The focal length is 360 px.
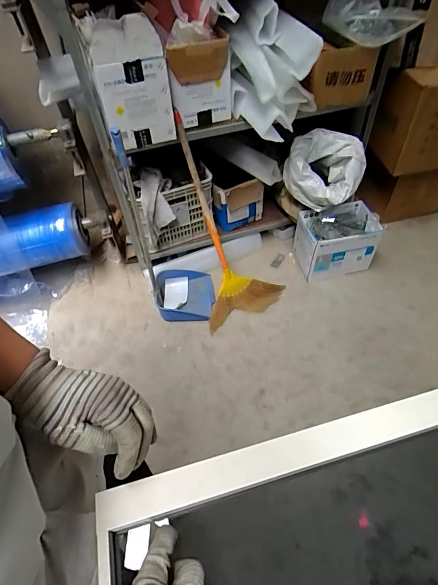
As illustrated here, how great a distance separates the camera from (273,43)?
1212mm

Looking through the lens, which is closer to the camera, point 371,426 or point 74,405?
point 74,405

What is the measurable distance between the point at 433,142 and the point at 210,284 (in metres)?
1.174

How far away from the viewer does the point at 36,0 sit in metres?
1.124

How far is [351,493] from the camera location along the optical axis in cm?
112.1

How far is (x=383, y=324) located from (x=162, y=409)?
0.970 metres

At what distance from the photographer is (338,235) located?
5.298ft

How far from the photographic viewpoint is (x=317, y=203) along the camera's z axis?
5.091ft

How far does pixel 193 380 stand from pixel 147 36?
1.124 metres

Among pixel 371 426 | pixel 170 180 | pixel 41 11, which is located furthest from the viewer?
pixel 170 180

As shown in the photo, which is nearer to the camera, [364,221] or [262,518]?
[262,518]

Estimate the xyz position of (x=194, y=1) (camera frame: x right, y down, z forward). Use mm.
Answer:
(-73, -882, 1097)

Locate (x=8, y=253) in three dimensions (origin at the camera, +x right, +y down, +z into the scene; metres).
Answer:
(-0.859, -0.158, 1.491)

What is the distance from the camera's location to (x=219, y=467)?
0.344 metres

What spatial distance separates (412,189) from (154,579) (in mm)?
2057

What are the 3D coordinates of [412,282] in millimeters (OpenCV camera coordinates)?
(933, -50, 1705)

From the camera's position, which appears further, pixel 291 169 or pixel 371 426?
pixel 291 169

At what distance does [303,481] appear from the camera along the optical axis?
3.857 ft

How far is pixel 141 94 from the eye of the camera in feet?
3.624

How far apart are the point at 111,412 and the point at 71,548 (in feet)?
0.457

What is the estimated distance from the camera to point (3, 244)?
1.469 metres

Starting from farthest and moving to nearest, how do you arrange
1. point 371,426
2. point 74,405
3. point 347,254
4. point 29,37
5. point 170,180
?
point 347,254
point 170,180
point 29,37
point 371,426
point 74,405

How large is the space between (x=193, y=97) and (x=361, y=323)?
109.7 cm
